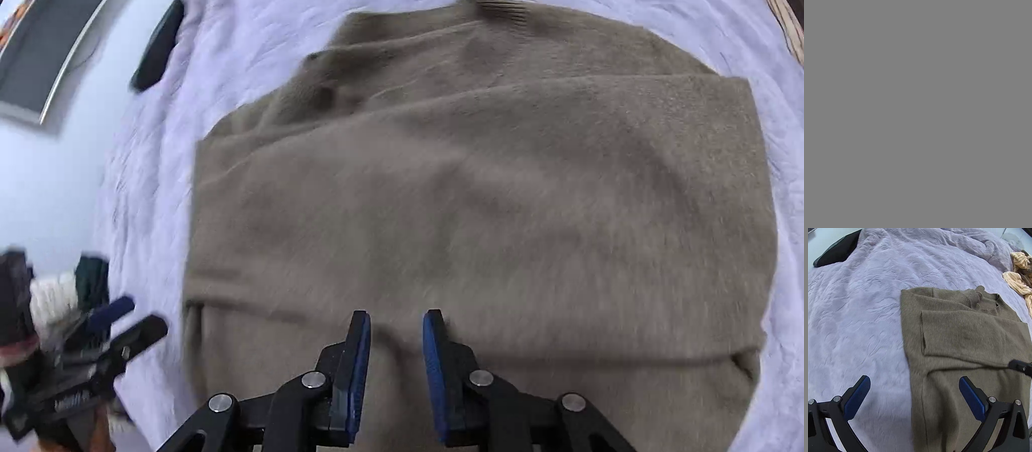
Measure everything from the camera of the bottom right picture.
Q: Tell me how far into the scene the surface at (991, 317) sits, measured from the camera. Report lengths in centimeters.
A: Its depth is about 19.3 centimeters.
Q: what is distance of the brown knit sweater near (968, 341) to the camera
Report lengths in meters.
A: That's 0.170 meters.
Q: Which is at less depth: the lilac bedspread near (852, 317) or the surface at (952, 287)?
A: The closer one is the lilac bedspread near (852, 317).
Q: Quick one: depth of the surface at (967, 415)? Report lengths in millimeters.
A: 140 millimeters, roughly.
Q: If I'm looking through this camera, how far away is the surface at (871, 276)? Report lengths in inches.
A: Roughly 8.0 inches.
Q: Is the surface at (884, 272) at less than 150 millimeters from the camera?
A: No
